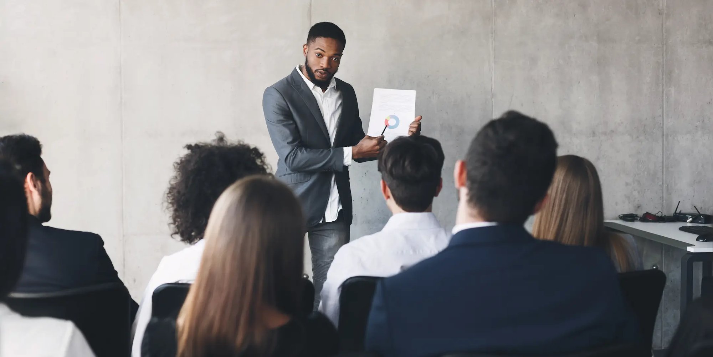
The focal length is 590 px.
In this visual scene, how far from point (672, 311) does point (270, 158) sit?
9.18ft

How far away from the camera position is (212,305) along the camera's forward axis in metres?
1.07

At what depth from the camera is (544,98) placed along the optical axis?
3.71 metres

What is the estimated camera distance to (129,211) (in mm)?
3625

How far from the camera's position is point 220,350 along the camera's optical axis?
105 cm

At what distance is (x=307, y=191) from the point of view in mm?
3061

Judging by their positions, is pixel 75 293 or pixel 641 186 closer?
pixel 75 293

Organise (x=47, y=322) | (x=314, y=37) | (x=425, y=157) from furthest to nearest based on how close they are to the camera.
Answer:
1. (x=314, y=37)
2. (x=425, y=157)
3. (x=47, y=322)

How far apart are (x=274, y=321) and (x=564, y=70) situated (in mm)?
3138

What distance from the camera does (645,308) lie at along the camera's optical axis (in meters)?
1.73

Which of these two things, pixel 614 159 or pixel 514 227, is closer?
pixel 514 227

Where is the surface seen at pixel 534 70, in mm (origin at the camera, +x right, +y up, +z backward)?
(1121, 678, -3703)

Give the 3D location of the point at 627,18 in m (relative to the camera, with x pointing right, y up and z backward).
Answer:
(1.72, 1.02, -3.73)

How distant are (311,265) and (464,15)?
1.84m

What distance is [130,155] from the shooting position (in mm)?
3602

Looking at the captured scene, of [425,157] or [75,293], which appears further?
[425,157]

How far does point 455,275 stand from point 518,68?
2.88 metres

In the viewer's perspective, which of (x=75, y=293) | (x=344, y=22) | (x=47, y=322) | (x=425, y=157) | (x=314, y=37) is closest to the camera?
(x=47, y=322)

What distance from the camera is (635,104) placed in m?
3.76

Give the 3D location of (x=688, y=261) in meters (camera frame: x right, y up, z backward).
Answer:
(1.64, -0.41, -2.89)

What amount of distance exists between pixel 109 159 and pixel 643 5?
348 cm

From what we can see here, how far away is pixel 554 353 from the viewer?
3.51ft

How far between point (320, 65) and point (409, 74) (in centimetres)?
79
